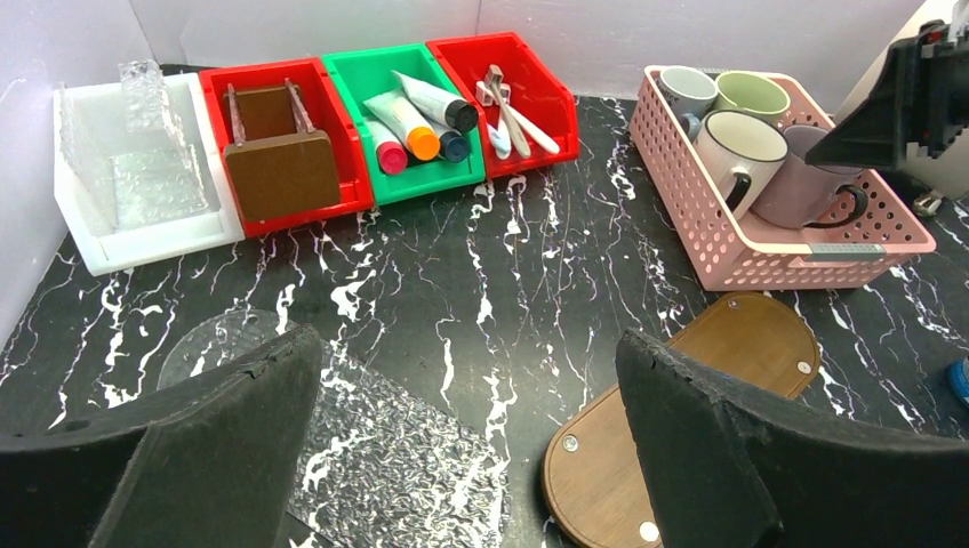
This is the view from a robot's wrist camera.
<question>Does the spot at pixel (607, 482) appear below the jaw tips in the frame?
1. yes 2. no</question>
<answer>1. yes</answer>
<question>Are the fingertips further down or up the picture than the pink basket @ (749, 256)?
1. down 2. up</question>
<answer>1. down</answer>
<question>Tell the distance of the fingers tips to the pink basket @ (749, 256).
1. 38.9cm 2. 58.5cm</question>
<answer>1. 38.9cm</answer>
